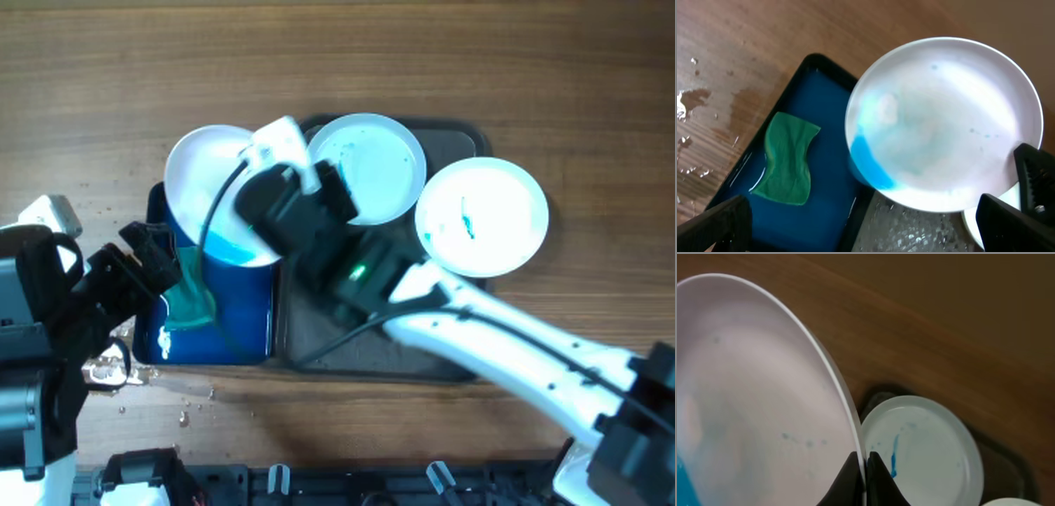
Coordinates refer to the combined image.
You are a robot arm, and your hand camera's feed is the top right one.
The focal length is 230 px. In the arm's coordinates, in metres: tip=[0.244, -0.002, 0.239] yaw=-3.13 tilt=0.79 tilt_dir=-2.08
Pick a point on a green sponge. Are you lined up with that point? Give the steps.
Green sponge: pixel (786, 160)
Where the gripper would land if it went straight down: (782, 183)
Error right in the picture ≈ 0.001 m
Error up in the picture ≈ 0.030 m
Picture right, in the arm's axes = (cos(yaw), sin(yaw)) = (cos(-3.13), sin(-3.13)) = (-1.000, -0.012)
Picture up, in the arm's axes = (-sin(yaw), cos(yaw)) = (0.012, -1.000)
Move = error right · picture right + error up · picture up = 0.001 · (-1.000, -0.012) + 0.030 · (0.012, -1.000) = (-0.001, -0.030) m
Target = tip + move = (0.244, -0.002) + (-0.001, -0.030) = (0.243, -0.032) m
Distance to move = √((-0.001)² + (-0.030)²) = 0.030 m
Lined up (within 0.02 m)? 0.030 ≥ 0.02, so no
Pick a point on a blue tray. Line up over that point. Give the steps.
Blue tray: pixel (826, 91)
Where the gripper would land if it went straight down: (782, 183)
Error right in the picture ≈ 0.059 m
Error up in the picture ≈ 0.145 m
Picture right, in the arm's axes = (cos(yaw), sin(yaw)) = (cos(-3.13), sin(-3.13)) = (-1.000, -0.012)
Picture up, in the arm's axes = (-sin(yaw), cos(yaw)) = (0.012, -1.000)
Move = error right · picture right + error up · picture up = 0.059 · (-1.000, -0.012) + 0.145 · (0.012, -1.000) = (-0.057, -0.146) m
Target = tip + move = (0.244, -0.002) + (-0.057, -0.146) = (0.187, -0.148) m
Distance to move = √((-0.057)² + (-0.146)²) = 0.157 m
Lined up before the move (within 0.02 m)? 0.157 ≥ 0.02, so no
